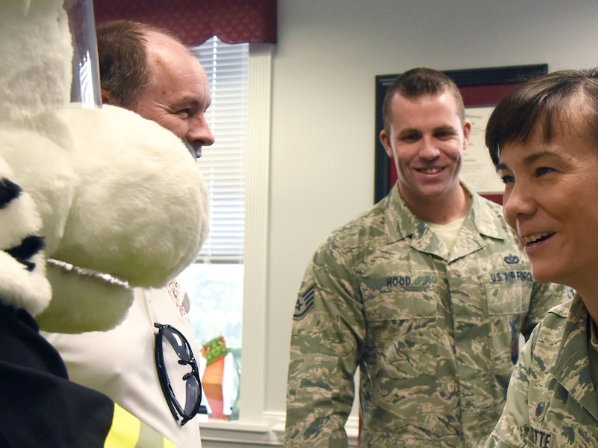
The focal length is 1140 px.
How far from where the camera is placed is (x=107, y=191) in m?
1.00

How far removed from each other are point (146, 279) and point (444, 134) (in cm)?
198

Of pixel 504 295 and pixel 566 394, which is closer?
pixel 566 394

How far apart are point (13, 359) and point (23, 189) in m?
0.14

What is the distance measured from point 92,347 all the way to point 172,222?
0.60 m

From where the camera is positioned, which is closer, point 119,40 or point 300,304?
point 119,40

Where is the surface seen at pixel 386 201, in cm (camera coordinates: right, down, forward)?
(23, -6, 305)

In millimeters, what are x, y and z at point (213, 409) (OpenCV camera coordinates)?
(-392, 854, 5200)

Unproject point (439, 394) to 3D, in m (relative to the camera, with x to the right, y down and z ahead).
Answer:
(0.35, 0.42, 2.84)

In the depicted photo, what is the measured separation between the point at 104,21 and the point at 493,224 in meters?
3.05

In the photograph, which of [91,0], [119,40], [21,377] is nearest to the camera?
[21,377]

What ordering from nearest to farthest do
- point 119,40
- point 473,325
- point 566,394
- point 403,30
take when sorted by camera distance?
point 566,394
point 119,40
point 473,325
point 403,30

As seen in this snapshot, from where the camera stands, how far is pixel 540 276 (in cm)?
181

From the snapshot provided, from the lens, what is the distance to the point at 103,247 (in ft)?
3.35

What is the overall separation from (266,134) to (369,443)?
2.47 m

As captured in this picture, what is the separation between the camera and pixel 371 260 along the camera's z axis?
2.91 m

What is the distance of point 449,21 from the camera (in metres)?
4.83

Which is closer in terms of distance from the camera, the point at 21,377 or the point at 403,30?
the point at 21,377

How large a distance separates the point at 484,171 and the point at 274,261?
1.03 metres

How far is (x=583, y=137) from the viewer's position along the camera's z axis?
5.85ft

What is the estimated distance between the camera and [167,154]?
1041 millimetres

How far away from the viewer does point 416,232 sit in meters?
2.93

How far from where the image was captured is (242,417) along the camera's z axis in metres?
5.08
